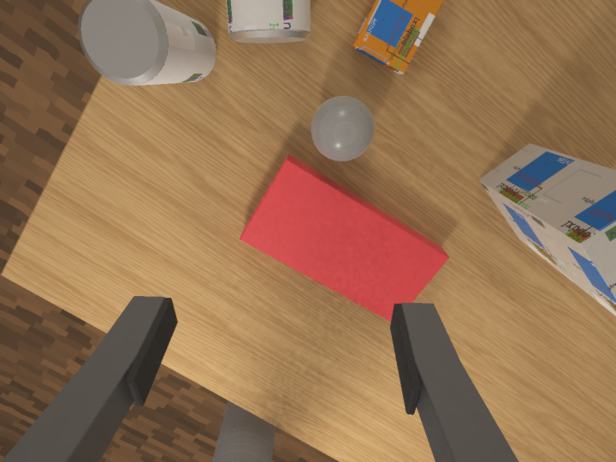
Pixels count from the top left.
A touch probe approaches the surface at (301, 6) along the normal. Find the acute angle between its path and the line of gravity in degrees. 55 degrees
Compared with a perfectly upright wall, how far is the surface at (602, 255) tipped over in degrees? 90 degrees
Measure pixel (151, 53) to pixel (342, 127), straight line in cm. 15.3 cm
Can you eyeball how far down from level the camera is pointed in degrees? 68 degrees
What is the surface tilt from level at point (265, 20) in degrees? 1 degree
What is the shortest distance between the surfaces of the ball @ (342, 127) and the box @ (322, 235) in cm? 2.1 cm
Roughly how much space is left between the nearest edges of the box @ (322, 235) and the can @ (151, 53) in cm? 10.2 cm
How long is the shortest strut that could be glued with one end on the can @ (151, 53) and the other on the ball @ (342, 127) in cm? 10.0 cm
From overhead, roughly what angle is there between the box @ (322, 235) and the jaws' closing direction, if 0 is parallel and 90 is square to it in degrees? 31 degrees
